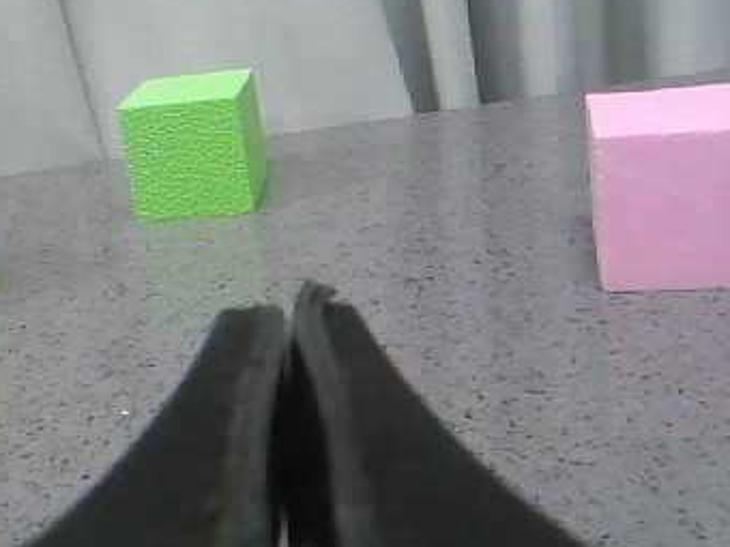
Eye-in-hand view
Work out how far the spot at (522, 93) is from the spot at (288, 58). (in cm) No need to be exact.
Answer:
About 16 centimetres.
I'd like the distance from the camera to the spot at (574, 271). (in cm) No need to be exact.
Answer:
About 42 centimetres.
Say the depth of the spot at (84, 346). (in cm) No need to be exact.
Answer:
About 40 centimetres.
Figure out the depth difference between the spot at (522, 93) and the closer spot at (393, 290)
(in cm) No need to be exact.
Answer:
About 26 centimetres.
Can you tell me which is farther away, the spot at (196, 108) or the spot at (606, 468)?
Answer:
The spot at (196, 108).
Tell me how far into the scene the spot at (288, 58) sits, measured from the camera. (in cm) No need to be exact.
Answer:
About 63 centimetres.
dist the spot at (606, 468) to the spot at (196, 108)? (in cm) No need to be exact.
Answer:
About 28 centimetres.
